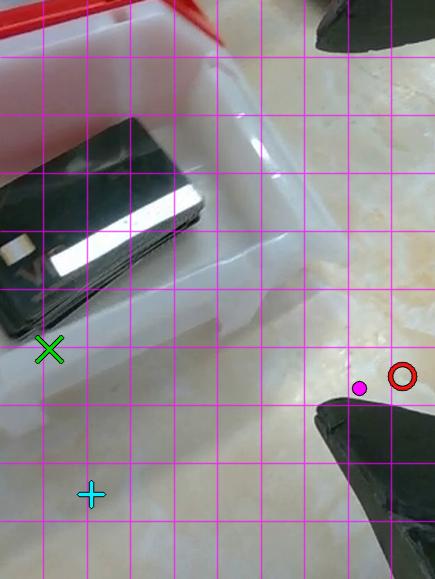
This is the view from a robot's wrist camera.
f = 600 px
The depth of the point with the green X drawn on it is 7.1 inches.
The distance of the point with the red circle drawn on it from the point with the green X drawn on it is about 6.4 inches.
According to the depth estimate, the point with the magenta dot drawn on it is 10.5 inches from the camera.
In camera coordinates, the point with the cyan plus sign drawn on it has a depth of 9.5 inches.
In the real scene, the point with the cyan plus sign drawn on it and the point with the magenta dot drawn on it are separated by 4.7 inches, point to point.
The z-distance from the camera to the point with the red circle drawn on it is 10.7 inches.
